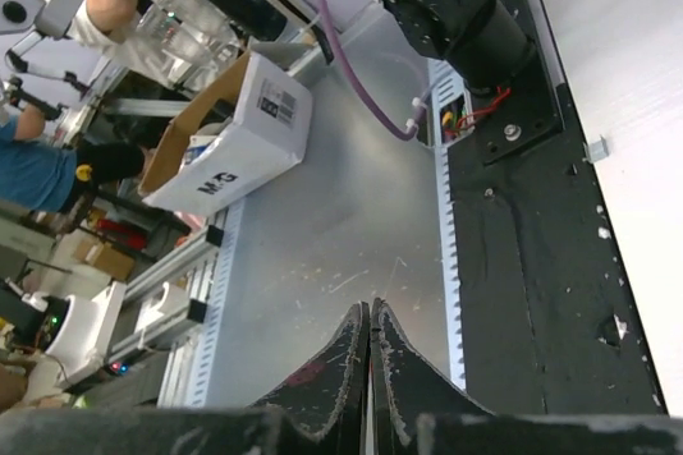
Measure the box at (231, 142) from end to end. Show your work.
Real size: about 26.6 cm
Edge pixels: (159, 207), (299, 83)
Size in pixels = sqrt((299 - 159)^2 + (207 - 83)^2) = 187 px
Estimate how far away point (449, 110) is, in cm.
48.5
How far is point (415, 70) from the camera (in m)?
0.562
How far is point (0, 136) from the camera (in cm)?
211.8
